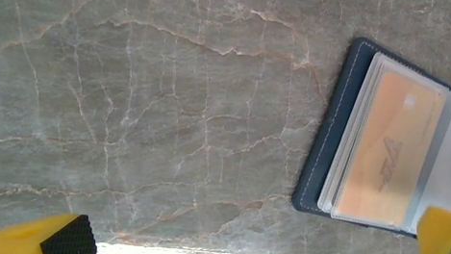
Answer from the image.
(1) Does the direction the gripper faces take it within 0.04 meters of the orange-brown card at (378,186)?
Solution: No.
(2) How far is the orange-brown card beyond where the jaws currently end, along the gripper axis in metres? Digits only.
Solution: 0.110
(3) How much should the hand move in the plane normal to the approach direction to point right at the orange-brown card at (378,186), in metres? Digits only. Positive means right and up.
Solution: [0.060, -0.075]
